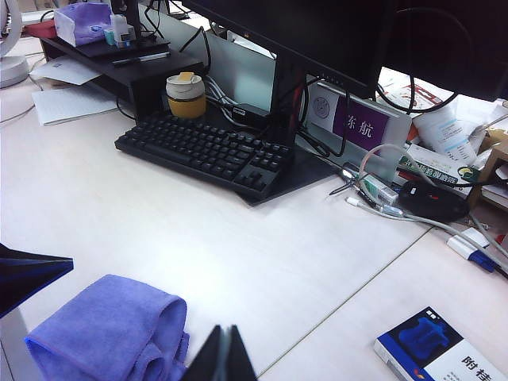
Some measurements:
lateral and vertical TCP move to the box seen at <422, 349> (centimetres) = right: 19.9, down: 30.5
the box seen at <422, 349> observed depth (centimetres) = 43.0
